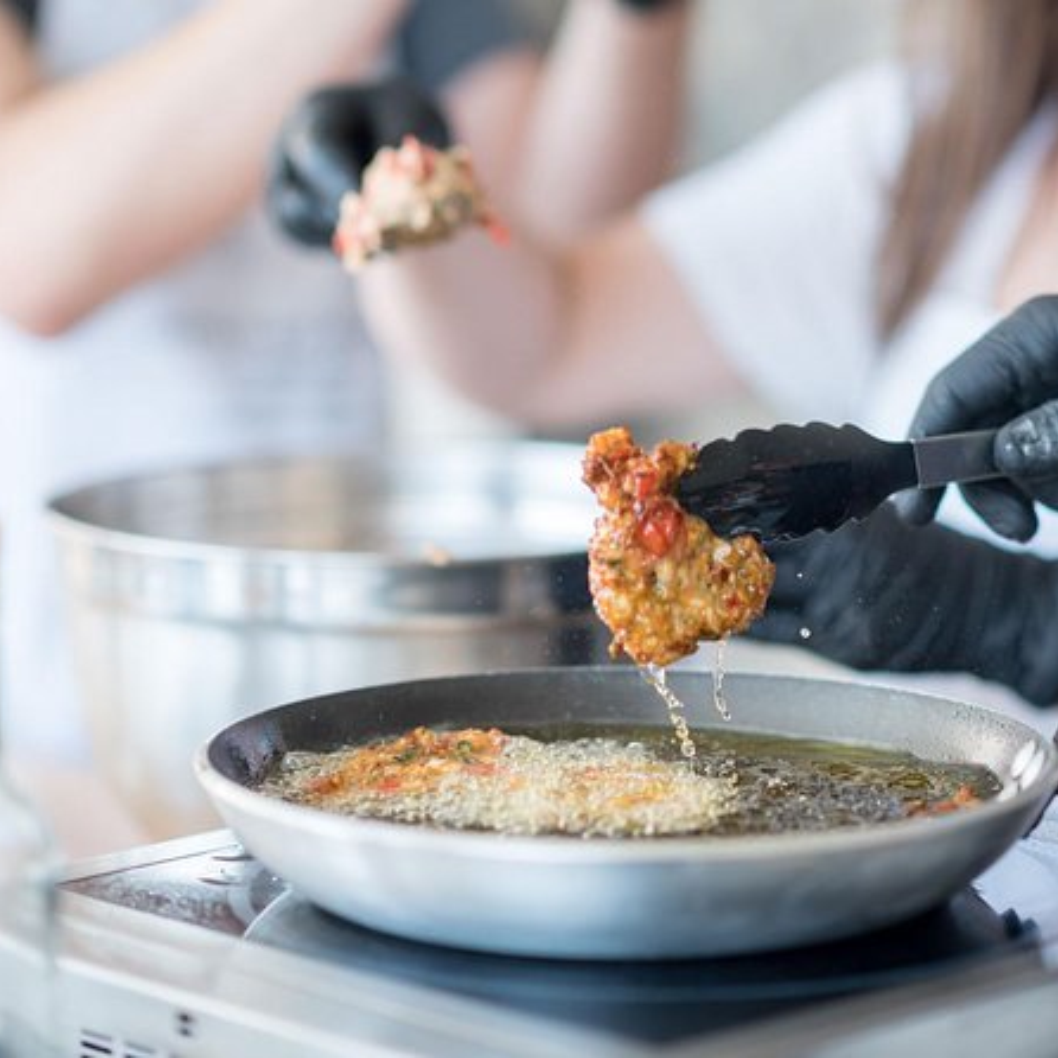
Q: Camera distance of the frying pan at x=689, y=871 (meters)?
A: 0.865
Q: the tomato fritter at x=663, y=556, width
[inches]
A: 2.3
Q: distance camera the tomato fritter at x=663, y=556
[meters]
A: 1.031
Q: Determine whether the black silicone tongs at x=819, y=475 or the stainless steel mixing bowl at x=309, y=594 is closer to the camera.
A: black silicone tongs
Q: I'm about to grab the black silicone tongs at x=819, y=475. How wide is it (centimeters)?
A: 3.5
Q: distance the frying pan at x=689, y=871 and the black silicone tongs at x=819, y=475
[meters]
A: 0.209
